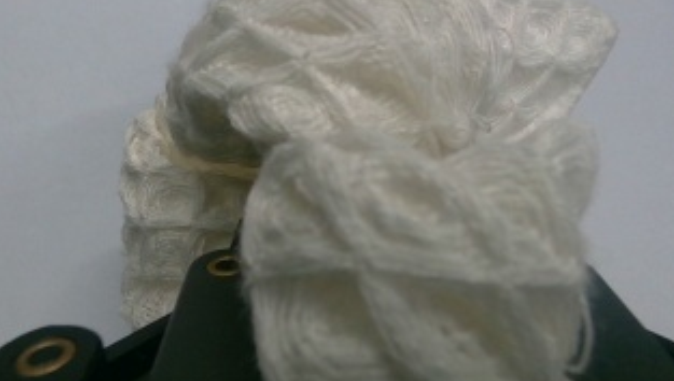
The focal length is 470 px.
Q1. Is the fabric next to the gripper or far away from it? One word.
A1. Next

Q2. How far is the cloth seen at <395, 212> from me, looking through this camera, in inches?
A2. 2.3

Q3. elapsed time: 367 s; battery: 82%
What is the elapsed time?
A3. The elapsed time is 367 s.

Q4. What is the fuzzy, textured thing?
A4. It looks like a bunched-up piece of knitted or woven cloth.

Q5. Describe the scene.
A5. A bunched-up, textured fabric item fills much of the view, in front of a plain, pale background. Dark gripper parts with brass-coloured rings show along the bottom of the photo.

